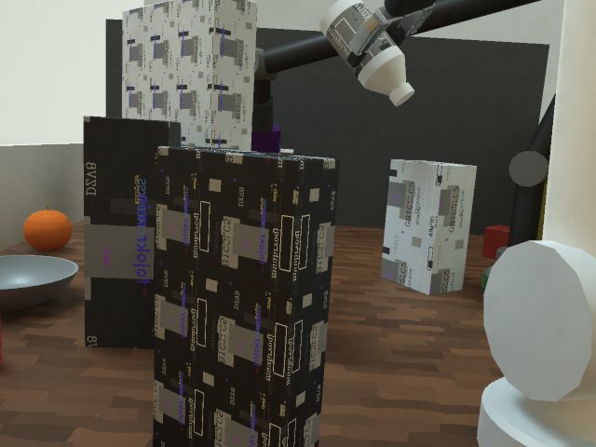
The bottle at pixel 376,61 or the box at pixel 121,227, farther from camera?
The bottle
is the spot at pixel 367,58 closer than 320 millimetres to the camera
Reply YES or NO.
NO
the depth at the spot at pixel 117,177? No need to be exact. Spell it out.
Four hundred thirty-four millimetres
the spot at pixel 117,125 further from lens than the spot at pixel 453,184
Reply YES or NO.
NO
